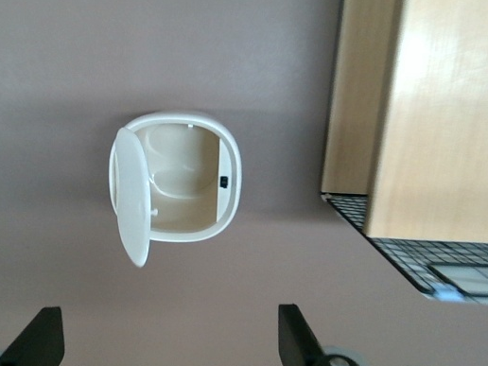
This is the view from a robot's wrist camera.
Aiming the end effector at the crate at (428,91) requires, in the camera image, a move up.
The trash can at (190,177) lies ahead of the gripper tips, along the gripper axis, by 34.8 cm.
Relative to the gripper, the crate at (428,91) is on the right.
Counting only the direction the gripper points, the crate at (428,91) is ahead of the jaw tips by 17.2 cm.
